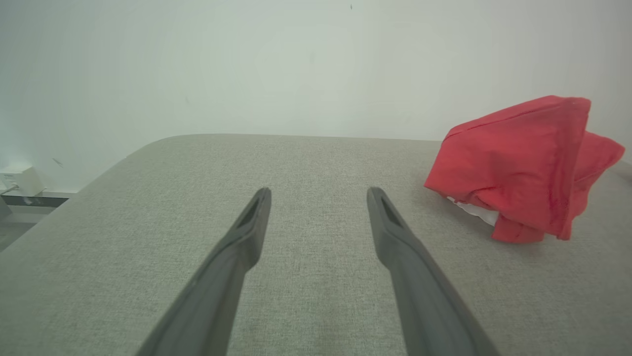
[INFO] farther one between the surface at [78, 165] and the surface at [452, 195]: surface at [78, 165]
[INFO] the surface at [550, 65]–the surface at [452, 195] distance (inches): 25.2
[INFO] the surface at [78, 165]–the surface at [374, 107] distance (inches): 35.6
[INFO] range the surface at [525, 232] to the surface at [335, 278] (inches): 7.5
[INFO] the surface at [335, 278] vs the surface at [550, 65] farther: surface at [550, 65]
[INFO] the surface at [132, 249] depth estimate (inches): 8.9
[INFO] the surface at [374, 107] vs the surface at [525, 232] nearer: surface at [525, 232]
